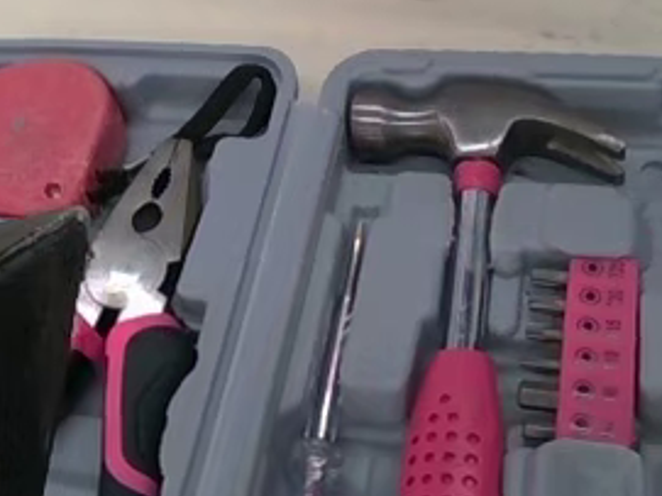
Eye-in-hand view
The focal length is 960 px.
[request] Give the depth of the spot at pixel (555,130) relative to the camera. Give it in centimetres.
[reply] 24.8
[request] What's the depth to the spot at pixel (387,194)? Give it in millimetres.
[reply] 255
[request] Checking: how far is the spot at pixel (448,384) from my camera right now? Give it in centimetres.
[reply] 21.6
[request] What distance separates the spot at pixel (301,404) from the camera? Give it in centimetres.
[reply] 22.3
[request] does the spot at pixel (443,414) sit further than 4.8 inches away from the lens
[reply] Yes
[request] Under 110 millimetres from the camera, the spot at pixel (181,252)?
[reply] No
